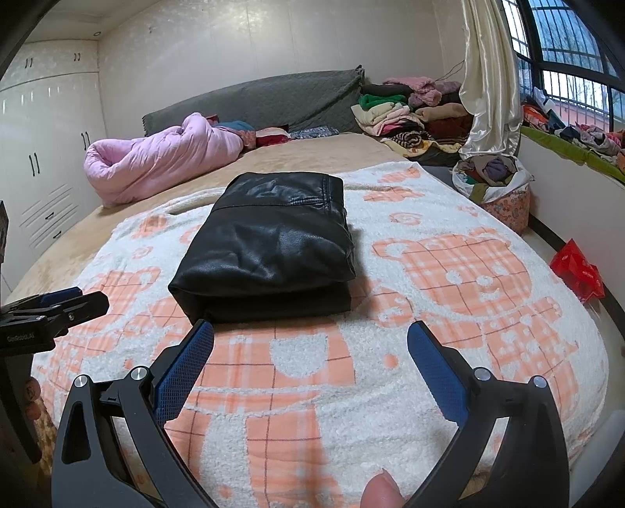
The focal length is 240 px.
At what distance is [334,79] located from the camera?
5.444 ft

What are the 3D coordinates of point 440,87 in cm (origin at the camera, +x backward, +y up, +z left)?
(-124.4, 124.3, -96.0)

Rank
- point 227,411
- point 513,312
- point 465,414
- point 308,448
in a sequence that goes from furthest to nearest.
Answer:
1. point 513,312
2. point 227,411
3. point 308,448
4. point 465,414

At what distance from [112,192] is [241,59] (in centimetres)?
173.7

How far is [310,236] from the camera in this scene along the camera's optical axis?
0.23m

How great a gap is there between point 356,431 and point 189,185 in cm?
109.7

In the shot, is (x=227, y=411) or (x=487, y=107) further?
(x=487, y=107)

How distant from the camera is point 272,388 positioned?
0.644 ft

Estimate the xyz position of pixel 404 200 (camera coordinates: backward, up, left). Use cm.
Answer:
(-50.5, 12.7, -21.2)

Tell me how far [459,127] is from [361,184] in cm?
144.1

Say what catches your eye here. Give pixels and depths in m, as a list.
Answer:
- pink quilt (156, 164): 0.910 m

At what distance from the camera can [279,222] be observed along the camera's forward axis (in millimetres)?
265

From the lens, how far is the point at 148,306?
30.2 centimetres

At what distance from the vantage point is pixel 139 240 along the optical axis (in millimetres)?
516

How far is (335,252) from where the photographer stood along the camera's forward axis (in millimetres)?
221

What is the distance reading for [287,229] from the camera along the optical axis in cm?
25.0

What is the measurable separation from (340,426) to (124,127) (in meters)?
3.13

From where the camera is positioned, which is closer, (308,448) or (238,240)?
(308,448)
